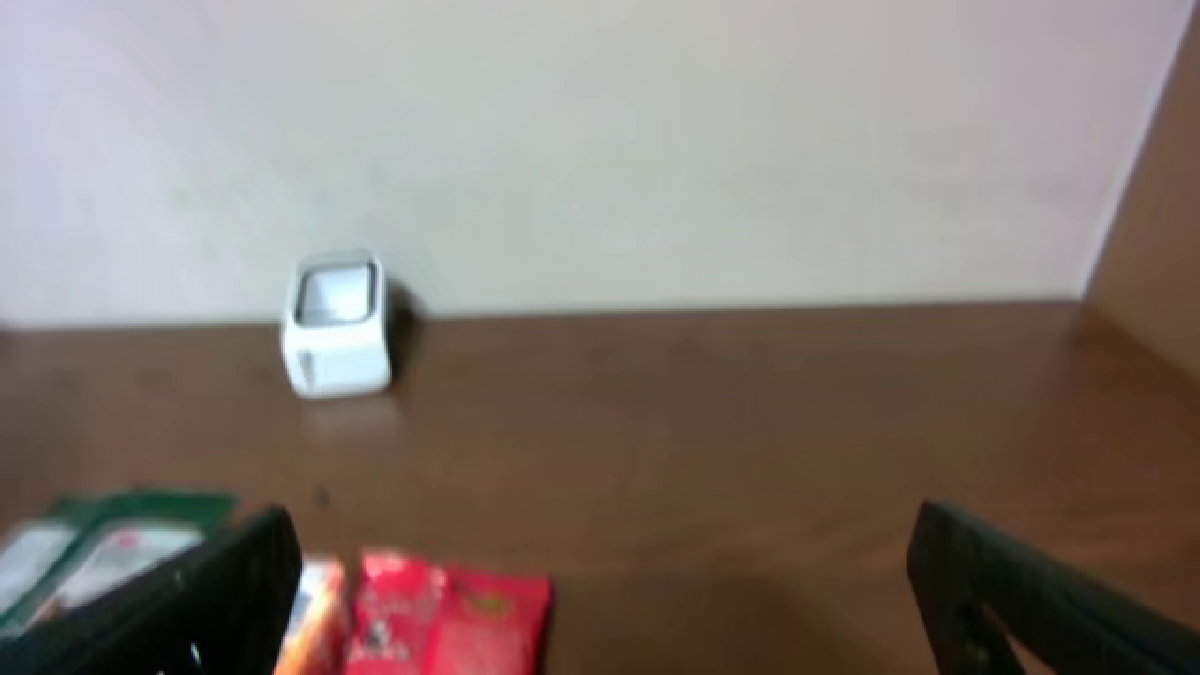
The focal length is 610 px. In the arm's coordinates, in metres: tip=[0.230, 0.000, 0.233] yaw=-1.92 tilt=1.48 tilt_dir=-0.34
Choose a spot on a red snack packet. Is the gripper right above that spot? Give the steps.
Red snack packet: at (490, 621)
Where the gripper would land: below the picture
Offset right in the picture: about -0.069 m
Offset up in the picture: about 0.140 m
Picture right, in the arm's axes = (cos(yaw), sin(yaw)) = (cos(-1.92), sin(-1.92)) = (-0.342, -0.940)
Picture up, in the arm's axes = (-sin(yaw), cos(yaw)) = (0.940, -0.342)
Move = offset right * picture right + offset up * picture up = -0.069 * (-0.342, -0.940) + 0.140 * (0.940, -0.342) = (0.155, 0.017) m
Goal = tip + move = (0.230, 0.000) + (0.155, 0.017) = (0.385, 0.017) m
Distance to move = sqrt(0.155^2 + 0.017^2) = 0.156 m
Lined up (within 0.02 m)? 0.156 >= 0.02, so no
